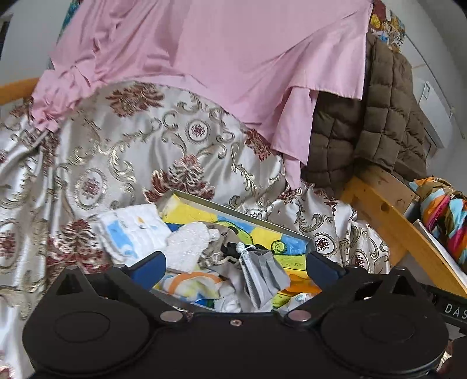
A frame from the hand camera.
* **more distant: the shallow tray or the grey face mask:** shallow tray
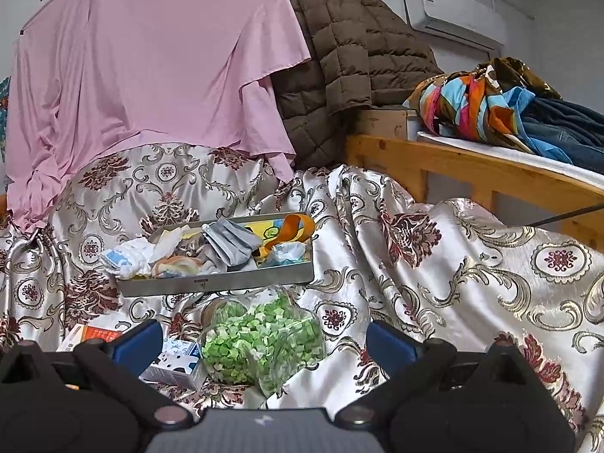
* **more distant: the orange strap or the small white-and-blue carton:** orange strap
